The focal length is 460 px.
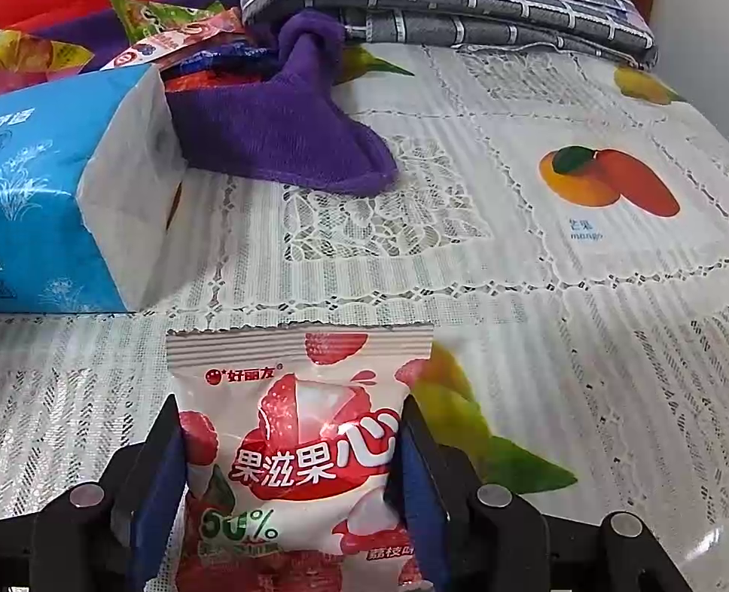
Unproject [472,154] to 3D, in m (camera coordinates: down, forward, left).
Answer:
(-0.066, 0.210, -0.053)

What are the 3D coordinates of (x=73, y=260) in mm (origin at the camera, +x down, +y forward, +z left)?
(-11, 124, 90)

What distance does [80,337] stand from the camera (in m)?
0.138

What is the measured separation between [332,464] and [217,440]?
2.6 centimetres

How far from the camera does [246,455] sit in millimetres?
97

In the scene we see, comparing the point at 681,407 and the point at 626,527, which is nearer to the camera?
the point at 626,527

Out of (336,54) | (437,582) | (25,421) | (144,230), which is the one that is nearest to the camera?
(437,582)

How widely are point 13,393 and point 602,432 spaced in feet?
0.625

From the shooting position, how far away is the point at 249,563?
0.293 feet

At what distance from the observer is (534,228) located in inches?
7.00

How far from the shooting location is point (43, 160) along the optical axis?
11.0 cm

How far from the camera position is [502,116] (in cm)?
23.6

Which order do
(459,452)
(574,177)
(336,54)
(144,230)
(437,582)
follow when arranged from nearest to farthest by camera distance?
(437,582), (459,452), (144,230), (574,177), (336,54)

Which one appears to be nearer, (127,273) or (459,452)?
(459,452)

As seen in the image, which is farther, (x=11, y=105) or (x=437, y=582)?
(x=11, y=105)

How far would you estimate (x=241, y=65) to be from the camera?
22.2 cm

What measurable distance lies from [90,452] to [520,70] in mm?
326

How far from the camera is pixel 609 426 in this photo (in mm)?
124

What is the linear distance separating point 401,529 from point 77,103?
0.539ft

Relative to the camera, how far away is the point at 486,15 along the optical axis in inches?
10.79

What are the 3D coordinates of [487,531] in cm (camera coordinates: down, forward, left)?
(4.1, 7.2, -2.3)

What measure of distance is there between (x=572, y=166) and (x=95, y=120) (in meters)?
0.209
